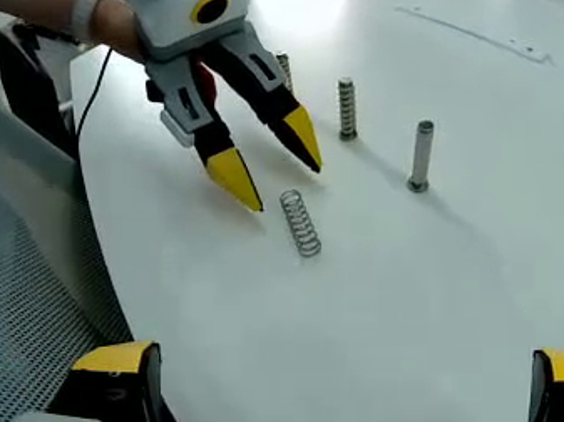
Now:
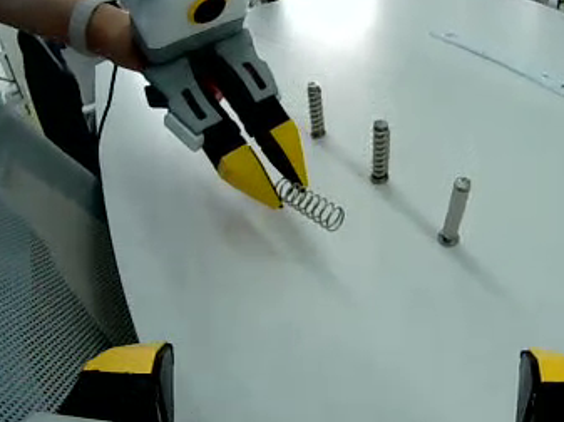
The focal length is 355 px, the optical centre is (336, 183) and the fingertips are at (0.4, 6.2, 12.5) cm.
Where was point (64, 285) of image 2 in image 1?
[46, 265]
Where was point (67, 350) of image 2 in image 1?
[49, 327]
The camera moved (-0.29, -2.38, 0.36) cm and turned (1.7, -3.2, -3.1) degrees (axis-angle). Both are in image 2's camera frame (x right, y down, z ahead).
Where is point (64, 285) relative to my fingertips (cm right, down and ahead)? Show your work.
Same point in image 1: (46, 265)
Lens distortion: too large to triangulate
Depth ≈ 22.6 cm
Right of the camera ≈ -23.1 cm
Down from the camera ≈ 8.6 cm
From the fingertips = (right, down, depth) - fingertips = (-23.1, 8.6, 22.6) - (0.4, 6.2, 12.5) = (-23.5, 2.4, 10.1) cm
Would closing now pinch that exact spot? no
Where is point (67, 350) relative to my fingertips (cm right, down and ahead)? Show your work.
Same point in image 1: (49, 327)
Lens distortion: too large to triangulate
Depth ≈ 17.6 cm
Right of the camera ≈ -19.0 cm
Down from the camera ≈ 11.8 cm
From the fingertips = (right, down, depth) - fingertips = (-19.0, 11.8, 17.6) - (0.4, 6.2, 12.5) = (-19.4, 5.6, 5.1) cm
Would closing now pinch that exact spot? no
